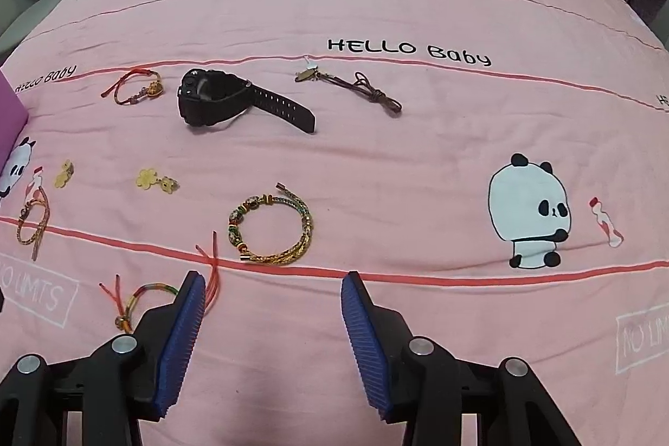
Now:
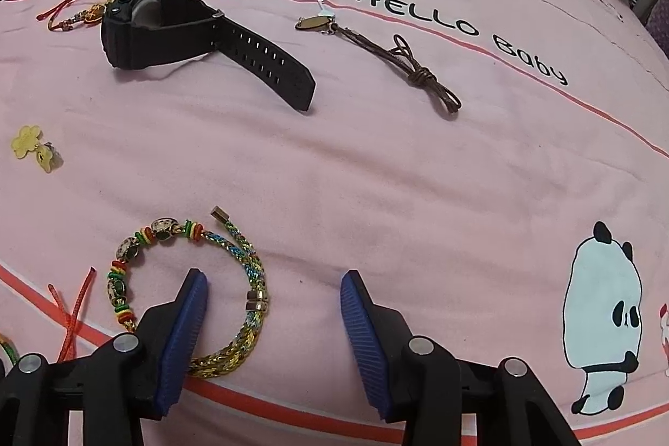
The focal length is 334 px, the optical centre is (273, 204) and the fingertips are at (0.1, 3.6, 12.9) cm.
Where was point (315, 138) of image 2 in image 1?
[322, 145]
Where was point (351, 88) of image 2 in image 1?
[336, 113]
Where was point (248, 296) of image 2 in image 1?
[302, 220]
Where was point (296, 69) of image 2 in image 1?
[302, 111]
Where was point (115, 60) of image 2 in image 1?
[194, 122]
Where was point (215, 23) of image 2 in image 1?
[248, 90]
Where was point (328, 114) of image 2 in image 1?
[326, 131]
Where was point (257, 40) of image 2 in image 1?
[276, 97]
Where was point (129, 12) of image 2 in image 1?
[196, 92]
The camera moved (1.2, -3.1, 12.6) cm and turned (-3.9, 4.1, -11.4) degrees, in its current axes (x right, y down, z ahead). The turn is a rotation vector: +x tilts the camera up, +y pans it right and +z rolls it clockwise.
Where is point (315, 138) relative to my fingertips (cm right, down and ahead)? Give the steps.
Same point in image 1: (322, 145)
Lens distortion: small
Without the rotation = (322, 145) rotated by (3.9, -4.1, 11.4) degrees = (311, 131)
Shift in y = 131 - 138 = -7 px, too small to triangulate
Depth by eye: about 14.4 cm
Right of the camera = (x - centre x) * depth / focal length = (315 - 273) * 14.4 / 334 = 1.8 cm
Down from the camera = (y - centre y) * depth / focal length = (138 - 204) * 14.4 / 334 = -2.8 cm
Offset = (right, down, depth) - fingertips = (1.8, -2.8, 14.4) - (0.1, 3.6, 12.9) = (1.7, -6.4, 1.5) cm
Between the fingers? no
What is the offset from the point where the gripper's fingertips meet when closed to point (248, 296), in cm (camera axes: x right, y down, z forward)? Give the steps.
Same point in image 1: (302, 220)
Lens distortion: small
Without the rotation = (302, 220) rotated by (3.9, -4.1, 11.4) degrees = (277, 200)
Shift in y = 200 - 296 = -96 px
Pixels from centre = 200 - 204 = -4 px
Depth = (focal length * move down - pixels from centre * move ahead) / shift = (334 * (-3.1) - (-4) * 12.6) / (-96) = (-1035.4 - (-50.4)) / (-96) = -985 / (-96) = 10.3 cm
Right of the camera = (x - centre x) * depth / focal length = (248 - 273) * 10.3 / 334 = -0.8 cm
Down from the camera = (y - centre y) * depth / focal length = (296 - 204) * 10.3 / 334 = 2.8 cm
Offset = (right, down, depth) - fingertips = (-0.8, 2.8, 10.3) - (0.1, 3.6, 12.9) = (-0.9, -0.8, -2.6) cm
Between the fingers? maybe
